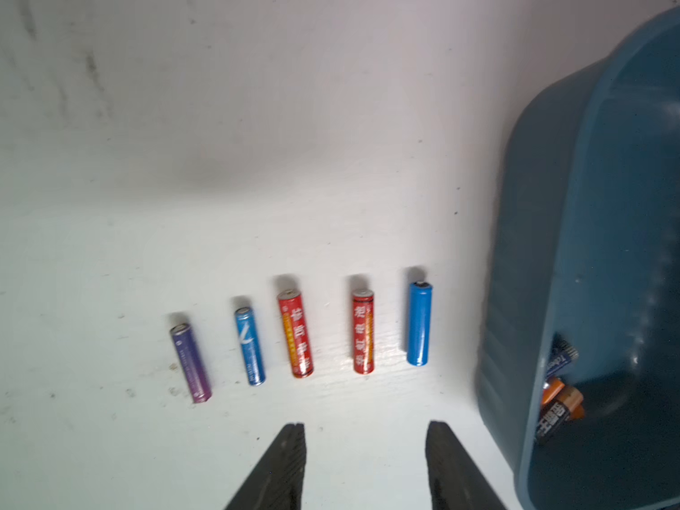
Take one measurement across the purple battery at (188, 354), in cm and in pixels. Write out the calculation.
True size ≈ 4.4 cm
Endpoints: (179, 325), (204, 401)
Size in pixels = sqrt((204 - 179)^2 + (401 - 325)^2) = 80 px
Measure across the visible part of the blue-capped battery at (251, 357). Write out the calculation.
True size ≈ 4.4 cm
Endpoints: (242, 308), (257, 385)
Size in pixels = sqrt((257 - 242)^2 + (385 - 308)^2) = 78 px
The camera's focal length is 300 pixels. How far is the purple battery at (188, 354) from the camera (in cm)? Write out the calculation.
Distance = focal length * true size / size in pixels = 300 * 4.4 / 80 = 16.5 cm
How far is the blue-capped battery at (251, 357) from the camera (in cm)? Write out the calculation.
Distance = focal length * true size / size in pixels = 300 * 4.4 / 78 = 16.9 cm
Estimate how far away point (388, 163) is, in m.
0.165
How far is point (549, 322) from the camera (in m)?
0.132
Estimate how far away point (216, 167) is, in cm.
15.0
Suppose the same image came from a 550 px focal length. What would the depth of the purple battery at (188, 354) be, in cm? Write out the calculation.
Distance = focal length * true size / size in pixels = 550 * 4.4 / 80 = 30.2 cm
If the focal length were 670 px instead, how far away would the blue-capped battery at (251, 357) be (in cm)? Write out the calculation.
Distance = focal length * true size / size in pixels = 670 * 4.4 / 78 = 37.8 cm
